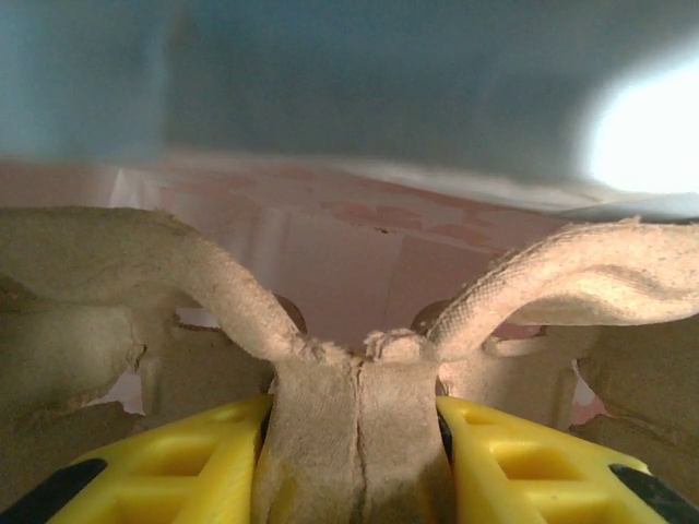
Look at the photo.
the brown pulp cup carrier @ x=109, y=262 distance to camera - 3 in.
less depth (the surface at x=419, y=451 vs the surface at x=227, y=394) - The surface at x=419, y=451.
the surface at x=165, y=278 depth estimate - 3 in.
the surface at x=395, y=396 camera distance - 3 in.
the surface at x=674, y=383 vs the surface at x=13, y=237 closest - The surface at x=13, y=237.
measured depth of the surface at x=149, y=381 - 4 in.
